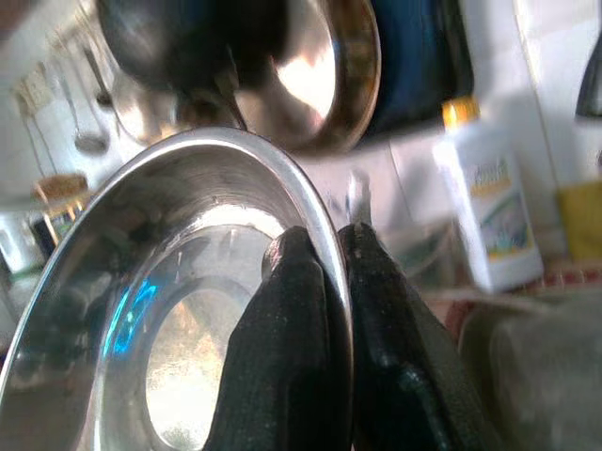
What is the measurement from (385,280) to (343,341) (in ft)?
0.045

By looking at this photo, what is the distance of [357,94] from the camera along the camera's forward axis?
48.2 centimetres

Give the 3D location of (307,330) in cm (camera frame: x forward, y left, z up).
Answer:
(6.1, -0.1, -1.8)

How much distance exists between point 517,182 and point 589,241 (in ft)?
0.375

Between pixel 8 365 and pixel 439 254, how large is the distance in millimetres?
419

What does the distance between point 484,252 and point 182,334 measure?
0.380 metres

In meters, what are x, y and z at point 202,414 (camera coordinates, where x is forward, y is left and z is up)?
(0.137, 0.036, -0.070)

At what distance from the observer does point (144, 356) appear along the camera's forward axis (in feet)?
0.541

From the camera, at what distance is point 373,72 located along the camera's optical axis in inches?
18.34

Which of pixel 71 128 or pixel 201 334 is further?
pixel 71 128

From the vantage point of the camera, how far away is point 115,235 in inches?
6.50

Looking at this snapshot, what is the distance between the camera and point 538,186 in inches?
18.45

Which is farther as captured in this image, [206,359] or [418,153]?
[418,153]

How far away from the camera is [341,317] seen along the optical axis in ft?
0.233

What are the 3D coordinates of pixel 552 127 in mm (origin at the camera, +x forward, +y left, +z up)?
(448, -298, 111)

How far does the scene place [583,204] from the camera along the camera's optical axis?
0.430 meters

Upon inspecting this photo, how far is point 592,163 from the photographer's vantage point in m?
0.440

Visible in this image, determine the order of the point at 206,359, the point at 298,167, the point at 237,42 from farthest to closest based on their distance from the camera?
the point at 237,42 > the point at 206,359 > the point at 298,167

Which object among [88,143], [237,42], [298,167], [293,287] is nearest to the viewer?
[293,287]

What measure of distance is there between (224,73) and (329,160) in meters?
0.201

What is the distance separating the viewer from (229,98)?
57.6cm

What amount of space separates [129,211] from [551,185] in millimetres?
488

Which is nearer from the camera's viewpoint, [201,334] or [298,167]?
[298,167]
